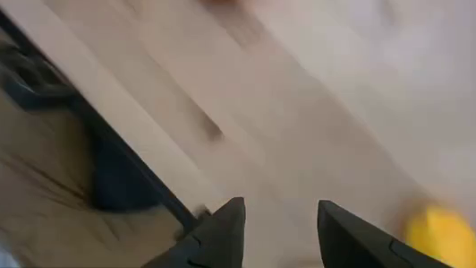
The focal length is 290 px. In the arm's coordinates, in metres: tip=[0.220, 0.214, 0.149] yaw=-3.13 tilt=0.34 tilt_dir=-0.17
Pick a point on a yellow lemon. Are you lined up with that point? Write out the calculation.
Yellow lemon: at (442, 239)
Where the gripper would land: (328, 132)
Gap right in the picture ≈ 0.087 m
Gap up in the picture ≈ -0.063 m
Picture right, in the arm's axes = (cos(yaw), sin(yaw)) = (cos(-3.13), sin(-3.13)) = (-1.000, -0.012)
Picture up, in the arm's axes = (-sin(yaw), cos(yaw)) = (0.012, -1.000)
Move = gap right * picture right + gap up * picture up = 0.087 * (-1.000, -0.012) + (-0.063) * (0.012, -1.000) = (-0.088, 0.062) m
Goal = tip + move = (0.220, 0.214) + (-0.088, 0.062) = (0.132, 0.276) m
Length of the move = sqrt((-0.088)^2 + 0.062^2) = 0.108 m
Lined up (within 0.02 m)? 0.108 >= 0.02, so no
